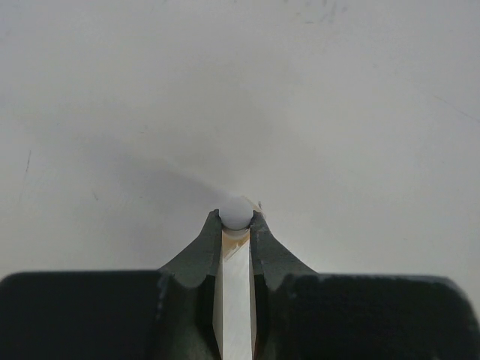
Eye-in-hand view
Q1. Let me know whether the point at x=317, y=256 is farther from the camera than 110 millimetres.
A1. Yes.

Q2. Distance of the point at x=97, y=244 from the lens?
A2. 220 millimetres.

Q3. What's the distance from my viewpoint to the thin pale stick @ x=237, y=258?
A3. 233 millimetres.

Q4. Checking: how far is the point at x=131, y=95 from my camera right now?
A4. 238 millimetres.

Q5. Find the depth of the point at x=158, y=78.
A5. 243 millimetres.

Q6. How far away does the point at x=58, y=261 sit from the point where this was shot?
A6. 216 millimetres.

